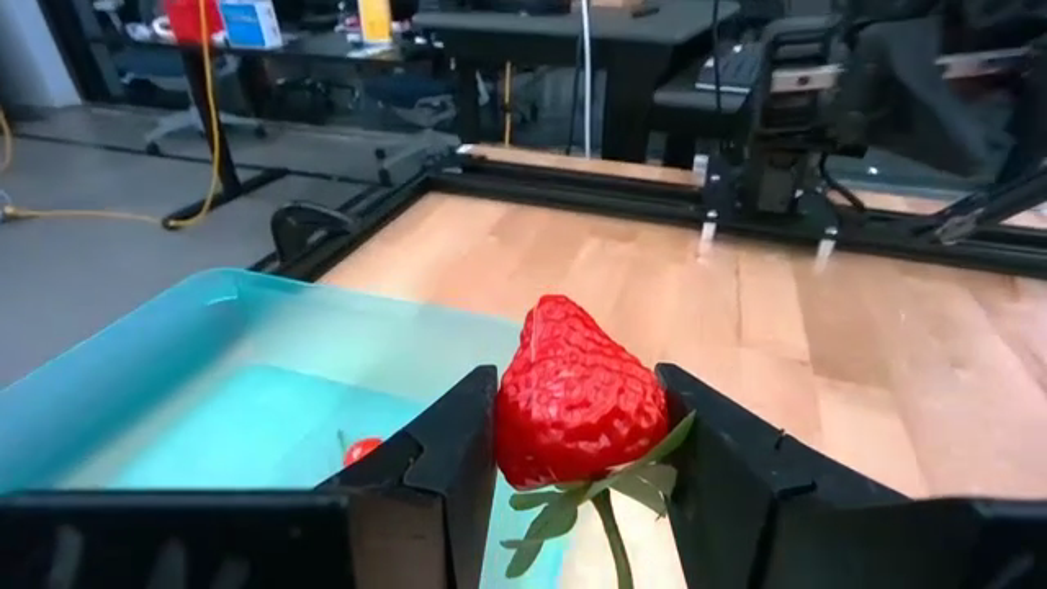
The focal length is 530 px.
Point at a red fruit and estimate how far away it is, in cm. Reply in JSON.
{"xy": [579, 400], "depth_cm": 7.9}
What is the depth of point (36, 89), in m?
3.710
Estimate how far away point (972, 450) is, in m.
0.298
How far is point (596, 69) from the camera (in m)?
0.810
